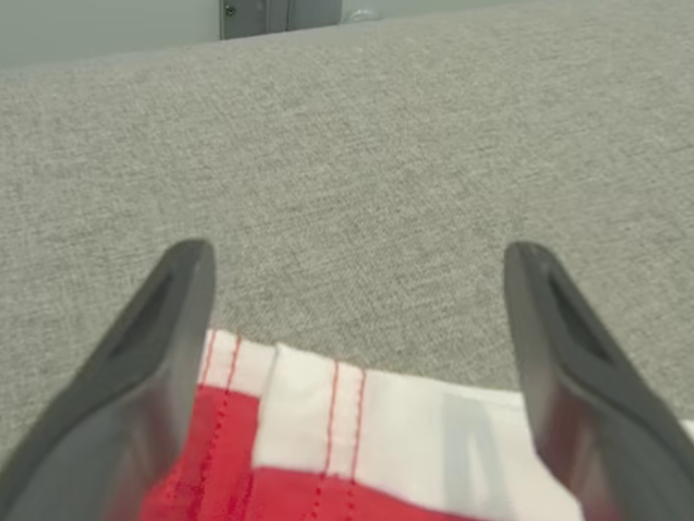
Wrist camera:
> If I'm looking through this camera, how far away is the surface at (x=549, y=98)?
I'd say 20.8 centimeters.
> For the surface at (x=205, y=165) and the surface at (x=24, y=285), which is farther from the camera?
Farther: the surface at (x=205, y=165)
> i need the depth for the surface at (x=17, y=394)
12.9 centimeters or so.
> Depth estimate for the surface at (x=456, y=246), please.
Looks like 16.6 centimeters.
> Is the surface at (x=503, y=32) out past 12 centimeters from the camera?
yes
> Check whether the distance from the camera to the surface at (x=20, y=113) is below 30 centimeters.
yes
